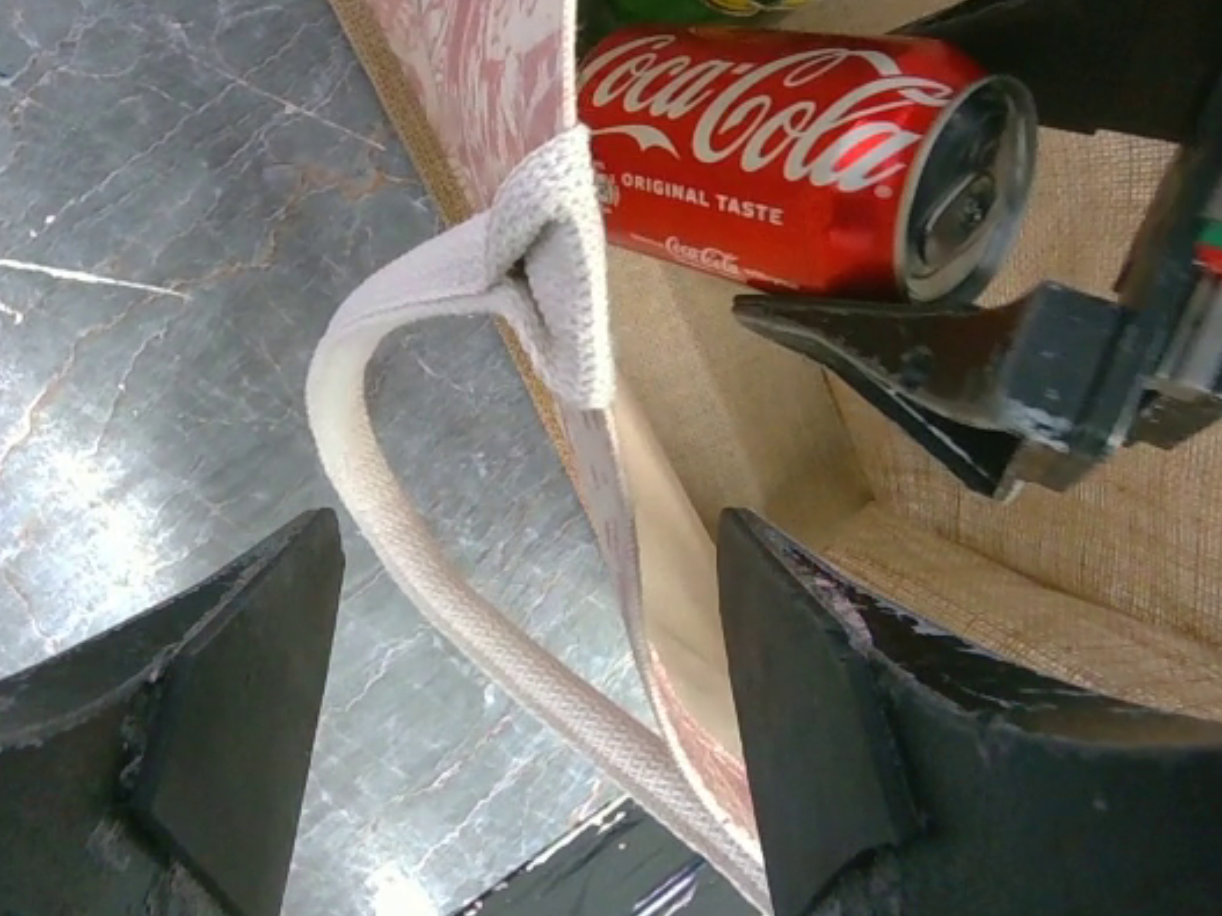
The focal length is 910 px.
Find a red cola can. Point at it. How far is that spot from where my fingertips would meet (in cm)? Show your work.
Where the fingertips would meet: pixel (523, 523), depth ≈ 14.9 cm
Red cola can: pixel (768, 158), depth ≈ 19.9 cm
Forward = object depth − fingertip depth = 19.9 − 14.9 = 5.0 cm
Right of the fingertips ≈ 5.3 cm
Down from the fingertips ≈ -7.4 cm
Total distance = √(forward² + right² + down²) = √(5.0² + 5.3² + (-7.4)²) = 10.4 cm
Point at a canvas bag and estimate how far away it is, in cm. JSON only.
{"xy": [1114, 587], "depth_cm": 30.5}
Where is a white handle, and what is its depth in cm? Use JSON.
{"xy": [541, 228], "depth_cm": 10.0}
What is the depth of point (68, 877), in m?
0.062
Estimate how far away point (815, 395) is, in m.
0.418
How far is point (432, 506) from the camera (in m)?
0.366
